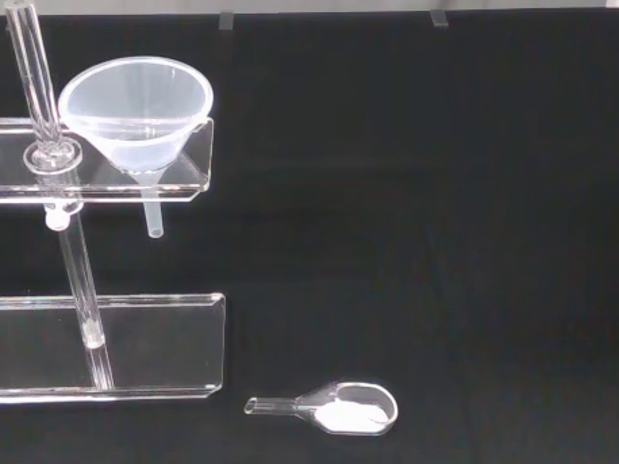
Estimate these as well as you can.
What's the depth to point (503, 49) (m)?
Approx. 0.990 m.
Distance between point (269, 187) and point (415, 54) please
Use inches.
Approx. 11.9 in.
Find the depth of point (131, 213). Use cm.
Approx. 75.1 cm.
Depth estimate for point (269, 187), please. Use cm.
Approx. 78.5 cm.
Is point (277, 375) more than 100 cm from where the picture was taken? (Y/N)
N.
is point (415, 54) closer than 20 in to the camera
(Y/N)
N.
